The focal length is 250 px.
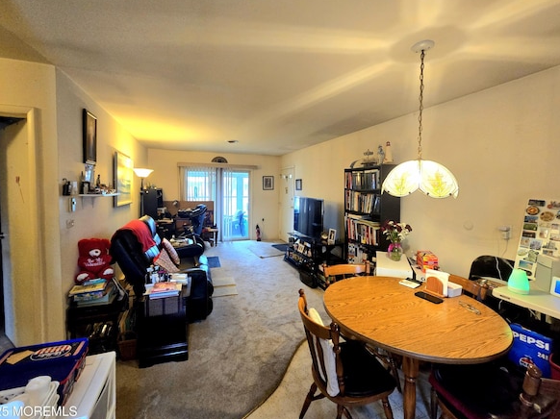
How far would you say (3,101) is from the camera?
5.76ft

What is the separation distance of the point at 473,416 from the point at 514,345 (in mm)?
850

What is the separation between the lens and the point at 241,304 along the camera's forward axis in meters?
3.12

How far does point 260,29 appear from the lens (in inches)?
55.6

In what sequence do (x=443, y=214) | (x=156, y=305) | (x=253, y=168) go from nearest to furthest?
1. (x=156, y=305)
2. (x=443, y=214)
3. (x=253, y=168)

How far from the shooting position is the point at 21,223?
6.25 ft

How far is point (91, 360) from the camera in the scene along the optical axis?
1.24 m

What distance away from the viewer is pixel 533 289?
1.74m

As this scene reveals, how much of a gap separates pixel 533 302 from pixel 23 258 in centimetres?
358

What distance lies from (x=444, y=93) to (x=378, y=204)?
4.30 ft

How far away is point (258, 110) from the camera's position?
2861 millimetres

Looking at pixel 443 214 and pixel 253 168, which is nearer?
pixel 443 214

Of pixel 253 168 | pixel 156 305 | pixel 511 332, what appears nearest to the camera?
pixel 511 332

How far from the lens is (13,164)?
1889 millimetres

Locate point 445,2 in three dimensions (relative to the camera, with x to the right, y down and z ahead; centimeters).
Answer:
(82, -103, 120)

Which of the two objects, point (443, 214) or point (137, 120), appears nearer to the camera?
point (443, 214)

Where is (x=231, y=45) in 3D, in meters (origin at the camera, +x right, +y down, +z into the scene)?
(-0.32, -1.07, 1.57)

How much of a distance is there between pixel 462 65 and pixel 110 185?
3.82 metres

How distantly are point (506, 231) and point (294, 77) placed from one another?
7.21 feet

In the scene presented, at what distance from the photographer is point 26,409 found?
75cm

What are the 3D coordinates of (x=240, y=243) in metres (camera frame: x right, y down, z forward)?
(-1.04, 0.86, 6.39)

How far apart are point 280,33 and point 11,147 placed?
2.23 metres

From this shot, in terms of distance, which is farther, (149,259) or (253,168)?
(253,168)
